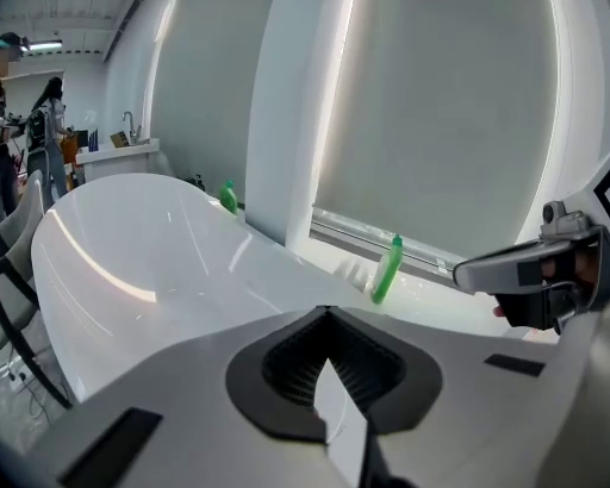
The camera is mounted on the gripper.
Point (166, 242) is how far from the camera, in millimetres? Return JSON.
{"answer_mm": 733}

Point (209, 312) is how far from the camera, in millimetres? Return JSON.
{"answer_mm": 768}

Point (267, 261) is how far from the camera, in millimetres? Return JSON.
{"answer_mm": 607}

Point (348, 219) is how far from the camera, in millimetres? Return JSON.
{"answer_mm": 650}

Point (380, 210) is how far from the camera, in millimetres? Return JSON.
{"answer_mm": 579}

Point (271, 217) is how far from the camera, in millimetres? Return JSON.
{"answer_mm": 621}

